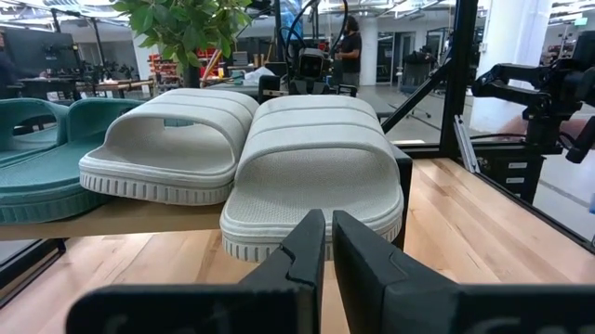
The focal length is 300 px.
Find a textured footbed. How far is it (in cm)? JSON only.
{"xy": [327, 179], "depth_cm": 17.0}
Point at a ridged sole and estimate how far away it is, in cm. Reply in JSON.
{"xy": [121, 186], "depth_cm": 18.4}
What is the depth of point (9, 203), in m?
0.179
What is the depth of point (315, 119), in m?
0.185
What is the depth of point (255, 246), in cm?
14.1
